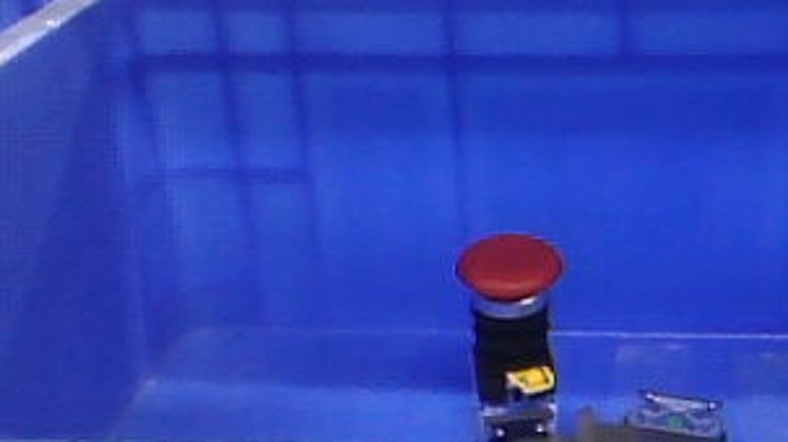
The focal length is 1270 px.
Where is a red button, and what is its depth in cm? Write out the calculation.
Pixel: (505, 266)
Edge pixels: (459, 267), (563, 267)
Apparent size = 563 - 459 = 104 px
Physical size: about 3.7 cm
Depth = focal length * physical size / apparent size = 1270 * 3.7 / 104 = 45.2 cm
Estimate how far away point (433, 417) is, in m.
0.495
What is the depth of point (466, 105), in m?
0.508
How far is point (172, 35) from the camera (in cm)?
50.8
